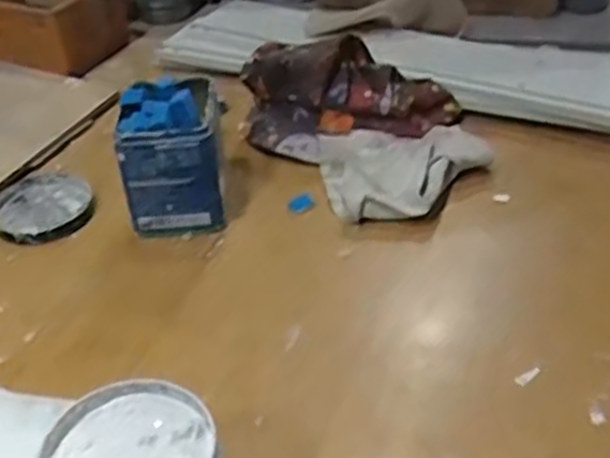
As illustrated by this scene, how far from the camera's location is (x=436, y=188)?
2.495 feet

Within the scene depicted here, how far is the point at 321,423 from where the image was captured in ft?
1.945

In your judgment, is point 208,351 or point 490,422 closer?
point 490,422

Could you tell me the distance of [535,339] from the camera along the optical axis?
2.091 feet

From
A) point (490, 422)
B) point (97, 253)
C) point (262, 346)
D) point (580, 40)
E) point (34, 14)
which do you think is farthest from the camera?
point (580, 40)

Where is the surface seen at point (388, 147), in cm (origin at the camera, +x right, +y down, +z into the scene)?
(8.5, -8.3, 82.6)

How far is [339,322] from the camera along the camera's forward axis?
0.650m

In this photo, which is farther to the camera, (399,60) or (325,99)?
(399,60)

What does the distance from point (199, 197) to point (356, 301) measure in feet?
0.593

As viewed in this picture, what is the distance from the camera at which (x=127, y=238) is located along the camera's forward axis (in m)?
0.758

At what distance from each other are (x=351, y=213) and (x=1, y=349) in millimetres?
323

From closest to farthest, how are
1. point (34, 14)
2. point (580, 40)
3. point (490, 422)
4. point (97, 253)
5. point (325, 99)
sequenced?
point (490, 422) < point (97, 253) < point (325, 99) < point (34, 14) < point (580, 40)

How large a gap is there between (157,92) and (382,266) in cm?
25.3

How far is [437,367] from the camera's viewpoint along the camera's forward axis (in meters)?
0.620

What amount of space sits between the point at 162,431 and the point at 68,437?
5.3 cm

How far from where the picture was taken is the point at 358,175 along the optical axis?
80.9cm

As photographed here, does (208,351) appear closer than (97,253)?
Yes

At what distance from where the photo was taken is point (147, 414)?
1.534 feet

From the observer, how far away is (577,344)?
632 millimetres

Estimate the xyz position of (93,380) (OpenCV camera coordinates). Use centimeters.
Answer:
(-16.5, 11.8, 63.8)

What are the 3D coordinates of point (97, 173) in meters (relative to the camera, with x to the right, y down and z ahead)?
(-0.214, -0.057, 0.838)

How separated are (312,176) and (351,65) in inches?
5.11

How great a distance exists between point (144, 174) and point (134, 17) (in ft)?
1.580
